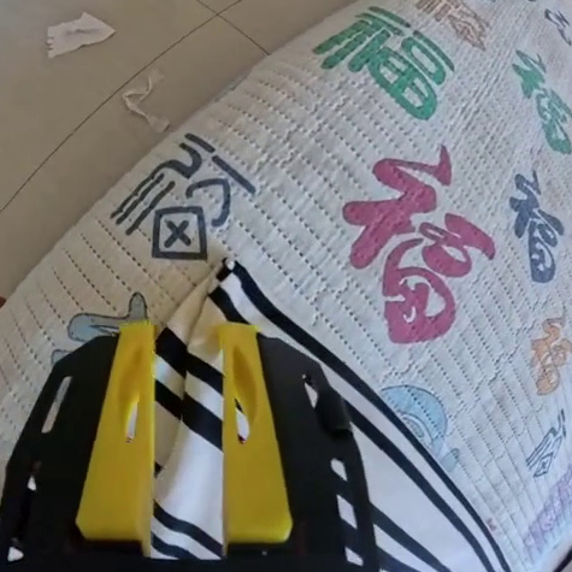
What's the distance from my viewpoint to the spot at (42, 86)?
557 millimeters

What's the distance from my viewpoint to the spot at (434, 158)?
227 millimeters

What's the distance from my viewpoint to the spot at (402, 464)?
216 millimeters

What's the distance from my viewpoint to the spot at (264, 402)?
83 millimeters

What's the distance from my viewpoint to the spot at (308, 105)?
207 millimeters

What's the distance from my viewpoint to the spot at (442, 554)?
238 millimeters

